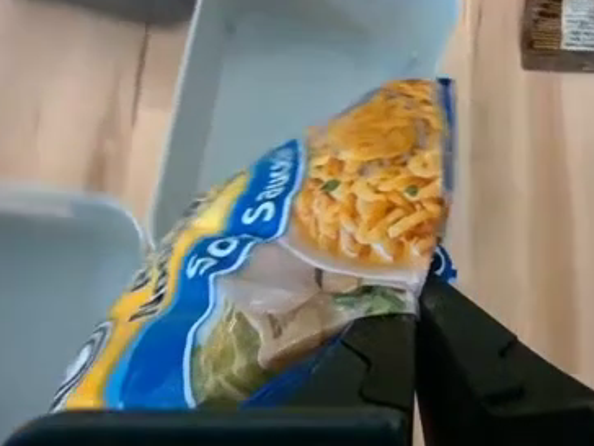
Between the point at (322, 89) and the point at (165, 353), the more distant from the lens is the point at (322, 89).
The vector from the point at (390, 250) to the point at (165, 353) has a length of 1.8 inches.
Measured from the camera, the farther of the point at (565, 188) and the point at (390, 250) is the point at (565, 188).
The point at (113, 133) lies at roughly 13.3 inches from the camera.
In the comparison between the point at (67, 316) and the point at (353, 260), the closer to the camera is the point at (353, 260).
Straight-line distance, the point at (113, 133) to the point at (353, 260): 10.9 inches.
